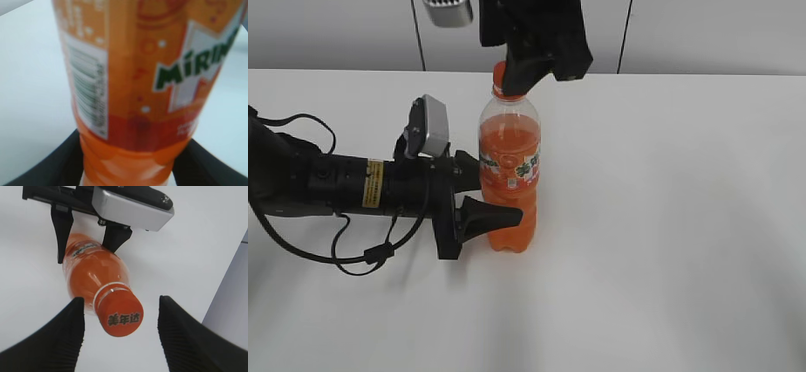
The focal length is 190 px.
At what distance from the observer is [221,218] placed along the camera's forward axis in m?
0.43

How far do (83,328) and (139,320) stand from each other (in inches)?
1.47

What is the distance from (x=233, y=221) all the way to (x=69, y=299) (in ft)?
1.32

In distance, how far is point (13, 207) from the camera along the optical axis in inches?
11.20

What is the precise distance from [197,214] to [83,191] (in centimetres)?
28.4

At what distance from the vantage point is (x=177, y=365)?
89 mm

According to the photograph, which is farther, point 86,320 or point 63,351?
point 86,320

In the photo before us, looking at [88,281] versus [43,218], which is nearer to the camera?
[88,281]

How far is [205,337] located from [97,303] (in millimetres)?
71

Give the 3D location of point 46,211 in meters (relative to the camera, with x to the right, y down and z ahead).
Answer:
(-0.123, -0.095, 0.302)

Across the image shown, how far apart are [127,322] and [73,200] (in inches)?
5.83

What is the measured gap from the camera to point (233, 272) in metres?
0.53

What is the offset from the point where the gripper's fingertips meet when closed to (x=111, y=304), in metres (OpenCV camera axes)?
(-0.007, -0.005, -0.003)

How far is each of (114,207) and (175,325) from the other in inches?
4.06

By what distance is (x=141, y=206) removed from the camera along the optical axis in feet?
0.52

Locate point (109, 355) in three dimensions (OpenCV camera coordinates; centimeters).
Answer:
(-3.3, 18.0, 41.1)

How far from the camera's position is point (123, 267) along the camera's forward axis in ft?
0.58

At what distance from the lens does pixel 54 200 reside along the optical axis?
206 mm

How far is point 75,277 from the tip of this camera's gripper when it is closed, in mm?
56

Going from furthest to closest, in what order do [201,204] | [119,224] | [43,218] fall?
[201,204] > [43,218] > [119,224]

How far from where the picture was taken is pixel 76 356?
0.10 m

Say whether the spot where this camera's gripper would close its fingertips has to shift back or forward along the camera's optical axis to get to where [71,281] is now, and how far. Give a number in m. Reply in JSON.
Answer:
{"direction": "forward", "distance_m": 0.038}

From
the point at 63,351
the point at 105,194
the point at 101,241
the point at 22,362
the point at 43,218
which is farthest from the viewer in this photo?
the point at 101,241

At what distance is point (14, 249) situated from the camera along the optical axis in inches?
11.76

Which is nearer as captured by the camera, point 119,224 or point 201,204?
point 119,224

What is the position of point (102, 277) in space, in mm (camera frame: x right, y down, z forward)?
(-17, 5, 147)

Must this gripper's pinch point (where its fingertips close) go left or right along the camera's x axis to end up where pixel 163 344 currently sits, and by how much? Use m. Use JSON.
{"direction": "right", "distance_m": 0.024}
